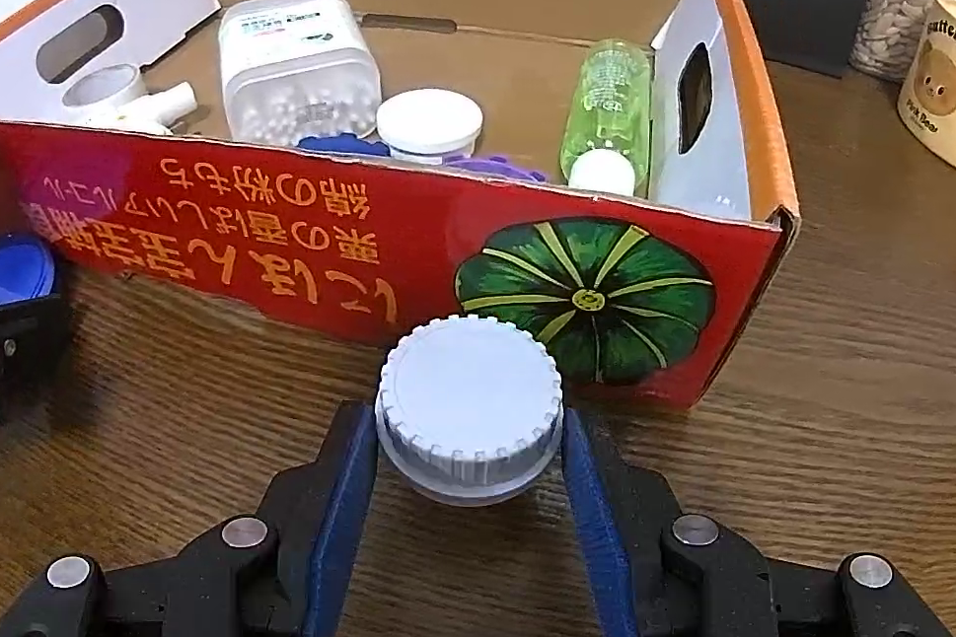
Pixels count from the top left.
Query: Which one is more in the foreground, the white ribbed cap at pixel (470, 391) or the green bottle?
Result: the white ribbed cap
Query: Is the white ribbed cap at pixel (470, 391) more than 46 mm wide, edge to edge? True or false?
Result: false
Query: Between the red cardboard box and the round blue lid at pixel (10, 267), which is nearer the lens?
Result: the red cardboard box
